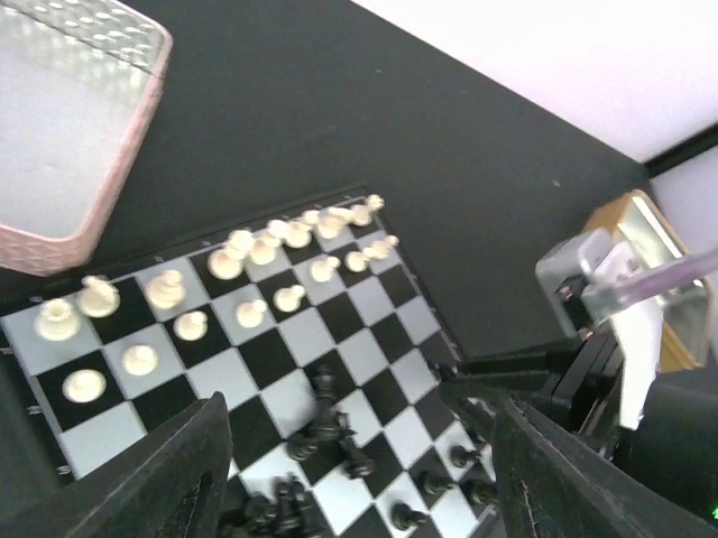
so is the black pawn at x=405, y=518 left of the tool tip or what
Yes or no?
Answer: No.
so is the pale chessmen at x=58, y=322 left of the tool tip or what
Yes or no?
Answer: Yes.
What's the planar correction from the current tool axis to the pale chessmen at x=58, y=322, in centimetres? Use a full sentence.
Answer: To line the gripper up with the pale chessmen at x=58, y=322 in its own frame, it should move 15.0 centimetres to the left and 4.3 centimetres down.
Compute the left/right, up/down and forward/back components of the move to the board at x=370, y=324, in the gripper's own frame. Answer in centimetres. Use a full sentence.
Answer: In the end effector's frame, the offset from the fingertips to the board at x=370, y=324 is 0.4 centimetres to the right, 10.4 centimetres down and 20.5 centimetres forward.
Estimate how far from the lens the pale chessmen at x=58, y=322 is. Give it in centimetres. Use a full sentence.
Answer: The camera is separated from the pale chessmen at x=58, y=322 by 21.2 centimetres.
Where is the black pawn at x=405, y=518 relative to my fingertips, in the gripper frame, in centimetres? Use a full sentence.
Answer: Measured from the fingertips in the gripper frame, the black pawn at x=405, y=518 lies 2.6 centimetres to the right, 18.7 centimetres down and 10.9 centimetres forward.
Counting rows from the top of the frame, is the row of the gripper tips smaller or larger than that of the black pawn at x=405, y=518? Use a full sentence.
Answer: The row number is smaller for the gripper tips.
